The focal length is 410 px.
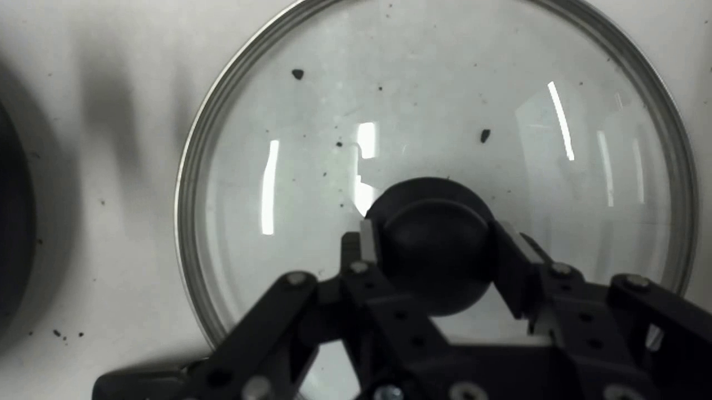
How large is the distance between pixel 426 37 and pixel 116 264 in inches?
8.40

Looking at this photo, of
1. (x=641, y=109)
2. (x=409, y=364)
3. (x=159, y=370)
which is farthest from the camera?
(x=159, y=370)

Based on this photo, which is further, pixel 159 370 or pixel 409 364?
pixel 159 370

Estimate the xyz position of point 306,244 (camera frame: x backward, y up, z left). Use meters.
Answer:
(-0.210, -0.022, 0.026)

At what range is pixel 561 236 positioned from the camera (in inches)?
8.12

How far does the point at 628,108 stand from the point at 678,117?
0.020 meters

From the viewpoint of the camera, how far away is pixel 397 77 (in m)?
0.206

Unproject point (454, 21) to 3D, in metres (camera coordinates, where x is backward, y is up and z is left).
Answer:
(-0.199, 0.088, -0.048)

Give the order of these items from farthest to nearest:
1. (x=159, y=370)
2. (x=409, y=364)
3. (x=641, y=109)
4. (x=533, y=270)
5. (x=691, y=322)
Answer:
(x=159, y=370), (x=641, y=109), (x=533, y=270), (x=691, y=322), (x=409, y=364)

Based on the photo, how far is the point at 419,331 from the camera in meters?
0.091

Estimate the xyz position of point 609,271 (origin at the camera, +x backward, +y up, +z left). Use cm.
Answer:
(-20.6, -3.5, -12.8)

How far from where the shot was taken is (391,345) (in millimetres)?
88

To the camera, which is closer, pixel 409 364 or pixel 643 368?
pixel 409 364

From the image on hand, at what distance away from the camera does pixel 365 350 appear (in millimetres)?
107

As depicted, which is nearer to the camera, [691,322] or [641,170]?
[691,322]

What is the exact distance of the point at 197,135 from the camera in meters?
0.205

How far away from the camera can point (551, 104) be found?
0.651ft

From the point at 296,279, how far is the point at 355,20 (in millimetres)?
144

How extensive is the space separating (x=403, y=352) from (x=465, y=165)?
0.141 meters

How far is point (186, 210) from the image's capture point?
0.204 meters

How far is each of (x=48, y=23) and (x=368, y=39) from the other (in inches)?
6.88

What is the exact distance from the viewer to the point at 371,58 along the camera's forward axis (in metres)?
0.206

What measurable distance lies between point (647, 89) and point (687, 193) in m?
0.053
